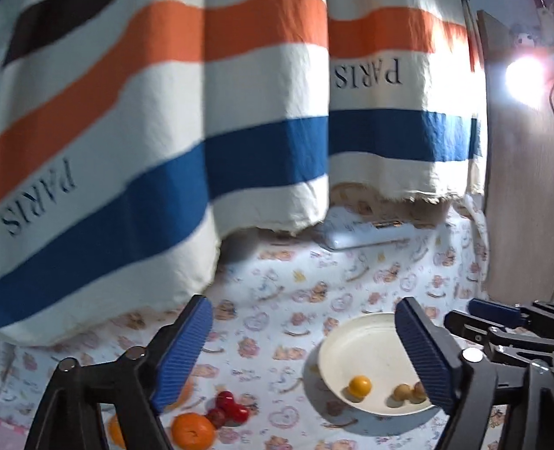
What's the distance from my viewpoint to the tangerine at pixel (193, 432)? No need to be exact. Depth: 21 centimeters.
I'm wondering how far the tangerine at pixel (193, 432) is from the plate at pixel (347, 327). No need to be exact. Close to 26 centimeters.
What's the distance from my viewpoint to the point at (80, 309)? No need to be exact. 23 centimeters or so.
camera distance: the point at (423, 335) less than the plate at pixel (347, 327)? Yes
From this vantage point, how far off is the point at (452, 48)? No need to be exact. Its depth is about 24 centimeters.
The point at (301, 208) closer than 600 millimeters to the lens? Yes
